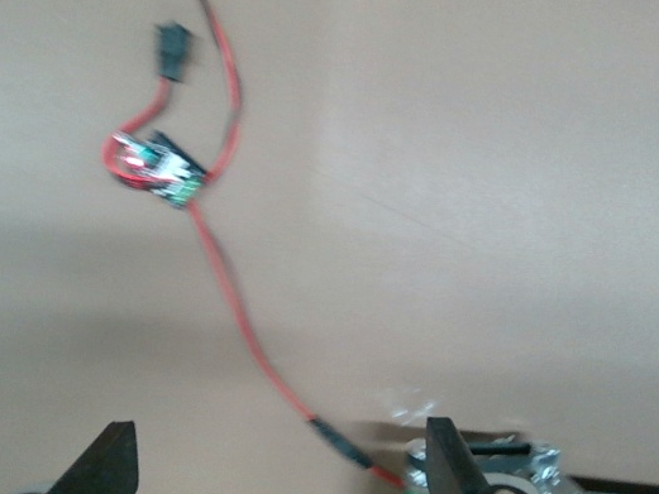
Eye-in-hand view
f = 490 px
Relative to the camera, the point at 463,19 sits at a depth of 15 in.
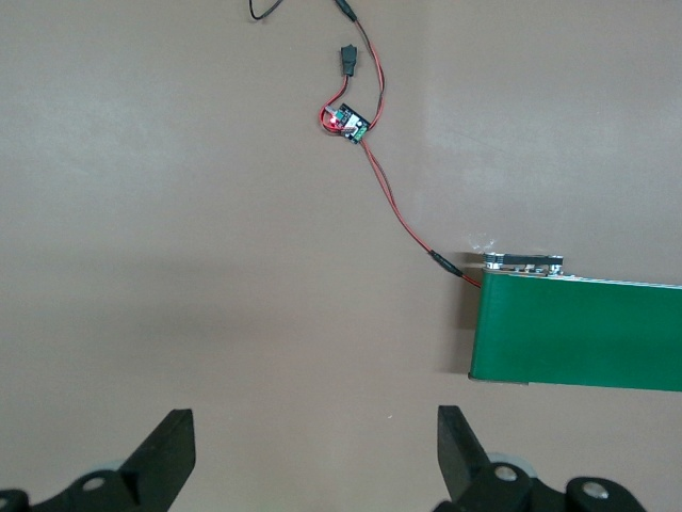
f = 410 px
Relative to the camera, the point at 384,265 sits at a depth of 24 in.
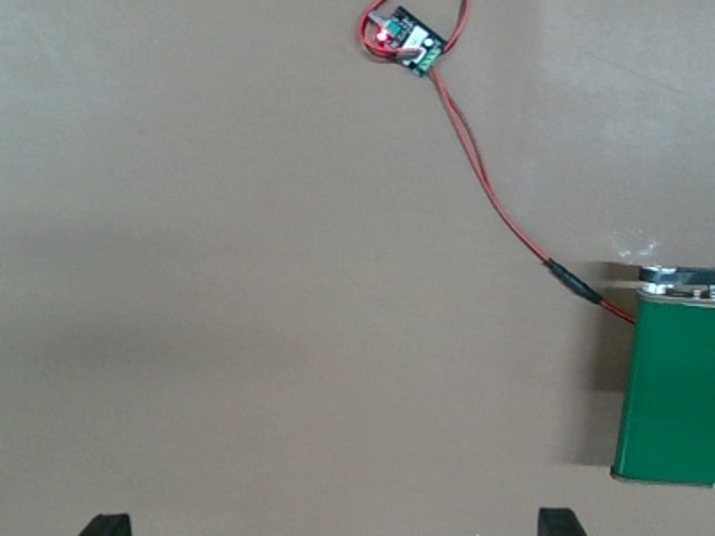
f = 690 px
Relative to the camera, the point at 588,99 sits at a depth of 22 in.
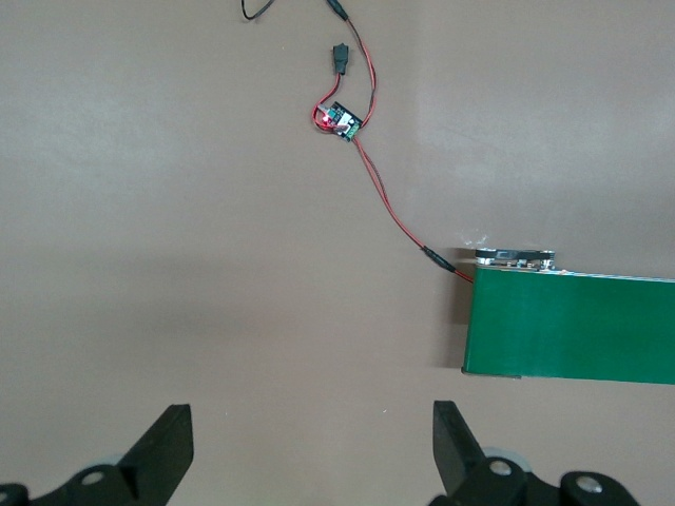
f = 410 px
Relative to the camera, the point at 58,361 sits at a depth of 25 in.
